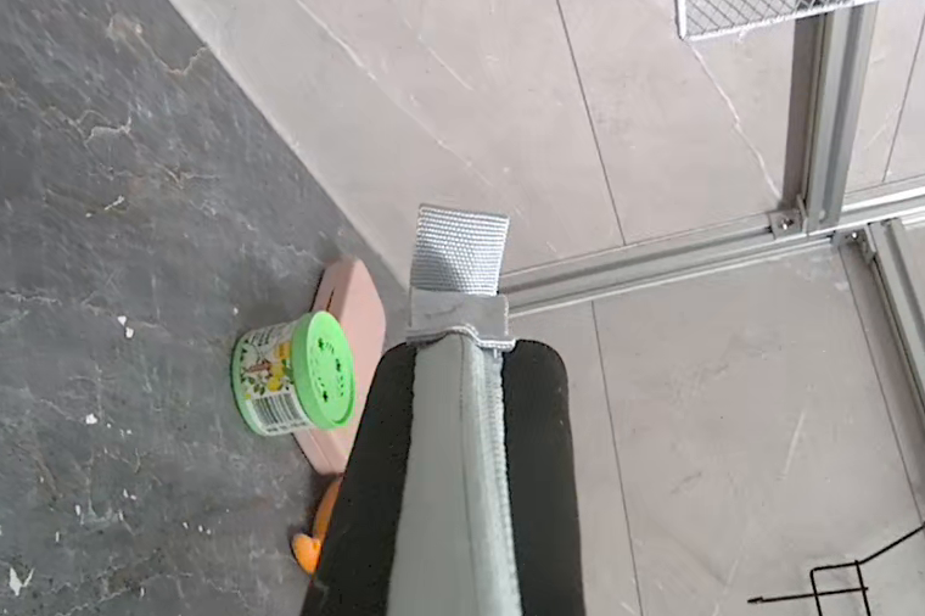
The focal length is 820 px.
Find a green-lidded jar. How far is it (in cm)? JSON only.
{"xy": [293, 363], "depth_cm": 47.7}
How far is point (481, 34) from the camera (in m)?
0.588
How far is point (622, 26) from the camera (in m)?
0.591
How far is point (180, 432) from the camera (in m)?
0.431
